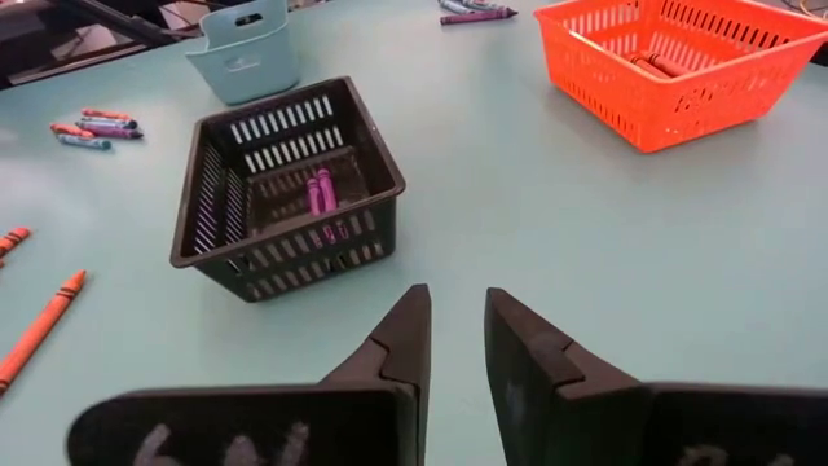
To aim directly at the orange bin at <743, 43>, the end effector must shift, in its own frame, up.
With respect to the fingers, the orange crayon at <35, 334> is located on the left.
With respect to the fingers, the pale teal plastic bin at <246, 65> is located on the left.
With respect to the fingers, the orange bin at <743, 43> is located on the right.
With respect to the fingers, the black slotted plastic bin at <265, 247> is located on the left.
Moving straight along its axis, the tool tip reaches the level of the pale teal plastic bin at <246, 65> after 344 mm.
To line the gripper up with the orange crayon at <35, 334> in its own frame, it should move 230 mm left and 81 mm down.
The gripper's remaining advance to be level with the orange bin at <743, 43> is 212 mm.
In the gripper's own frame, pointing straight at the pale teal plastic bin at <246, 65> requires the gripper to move up.
